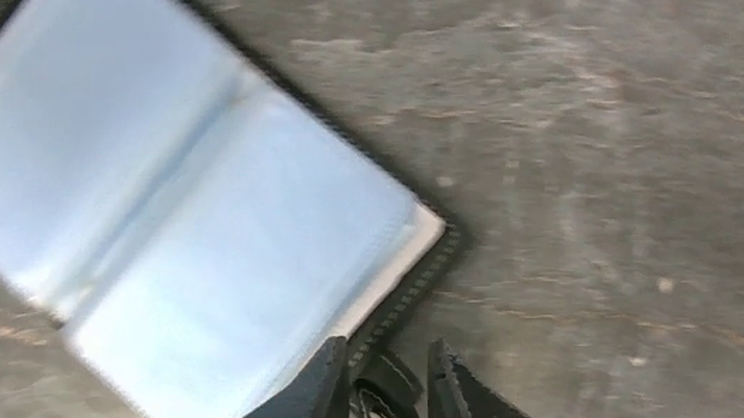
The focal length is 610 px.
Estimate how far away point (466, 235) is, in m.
0.18
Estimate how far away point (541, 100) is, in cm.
18.0
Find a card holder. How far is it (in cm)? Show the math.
Location: (150, 185)
Endpoints: (59, 322), (272, 71)
Apparent size = sqrt((272 - 59)^2 + (322 - 71)^2) = 329 px
True size ≈ 10.0 cm
Distance = focal length * true size / apparent size = 610 * 10.0 / 329 = 18.5 cm
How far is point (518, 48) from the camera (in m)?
0.18
